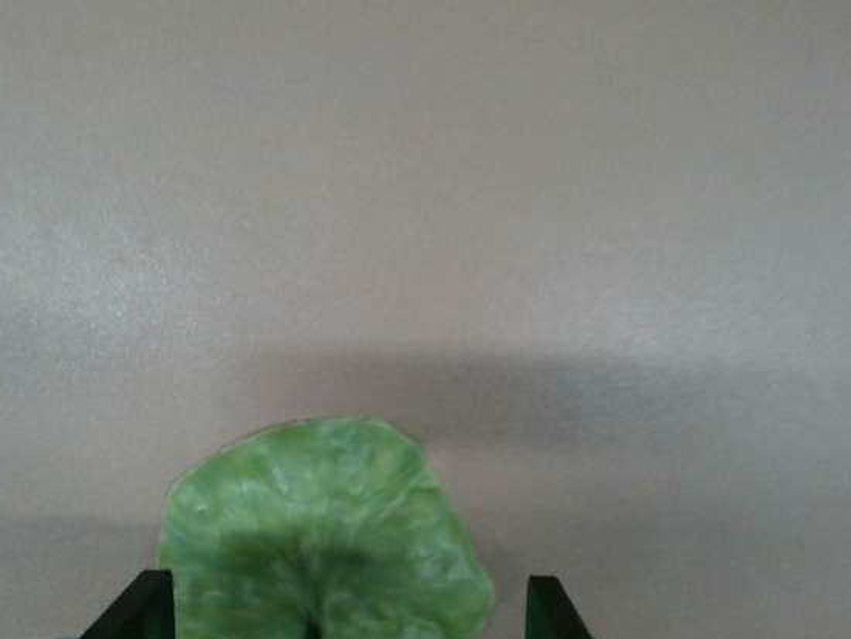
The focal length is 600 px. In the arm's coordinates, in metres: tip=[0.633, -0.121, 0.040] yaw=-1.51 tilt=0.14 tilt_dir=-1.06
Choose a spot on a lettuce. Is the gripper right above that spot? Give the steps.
Lettuce: at (322, 571)
Where the gripper would land: (344, 563)
Offset right in the image ≈ -0.007 m
Offset up in the image ≈ -0.003 m
Image right, in the arm's axes = (cos(yaw), sin(yaw)) = (cos(-1.51), sin(-1.51)) = (0.061, -0.998)
Image up, in the arm's axes = (-sin(yaw), cos(yaw)) = (0.998, 0.061)
Move = offset right * image right + offset up * image up = -0.007 * (0.061, -0.998) + (-0.003) * (0.998, 0.061) = (-0.003, 0.007) m
Goal = tip + move = (0.633, -0.121) + (-0.003, 0.007) = (0.630, -0.114) m
Distance to move = sqrt((-0.003)^2 + 0.007^2) = 0.008 m
Lined up (within 0.02 m)? 0.008 < 0.02, so yes
